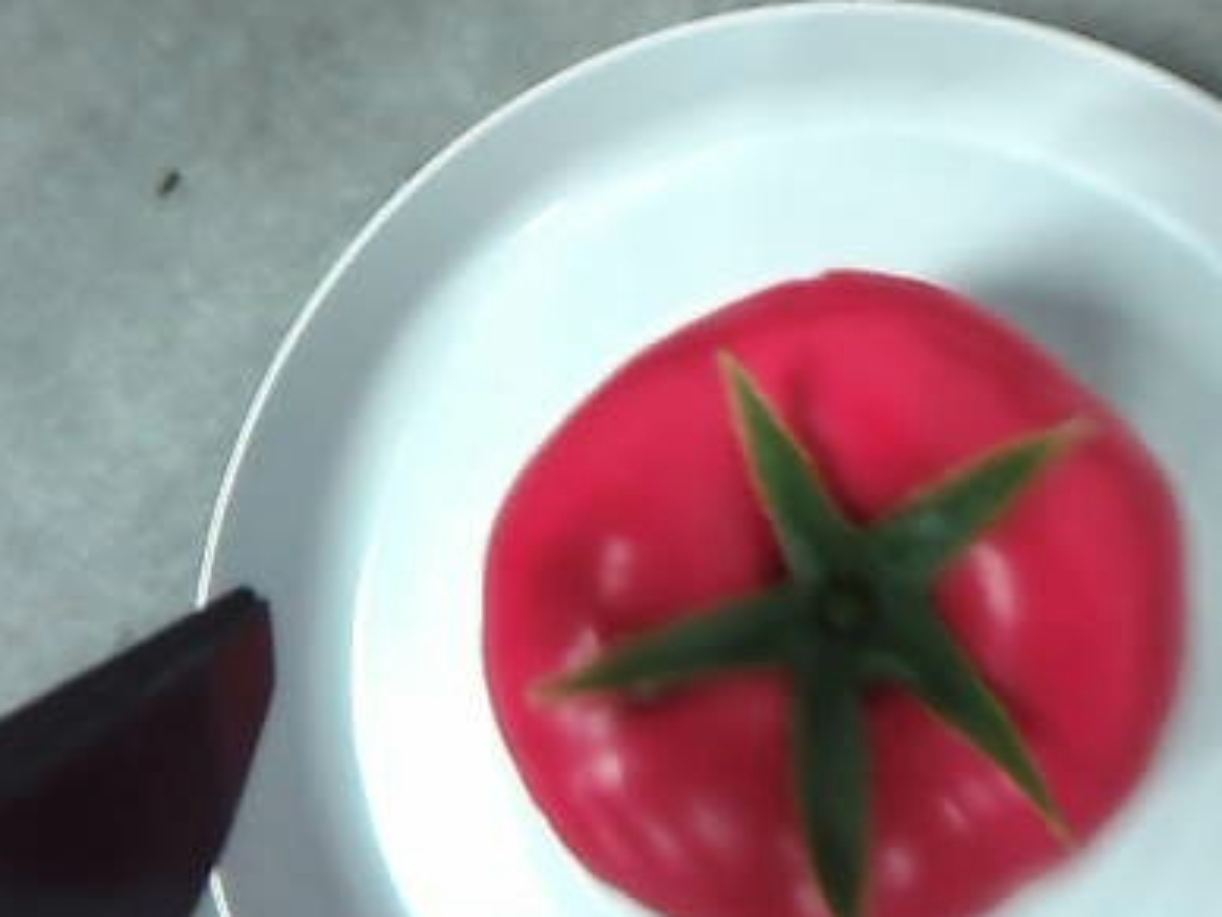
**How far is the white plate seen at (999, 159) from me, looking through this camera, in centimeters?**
approx. 21.0 cm

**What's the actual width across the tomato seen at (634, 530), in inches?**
approx. 2.9 in

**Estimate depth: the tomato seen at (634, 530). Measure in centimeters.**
approx. 15.3 cm

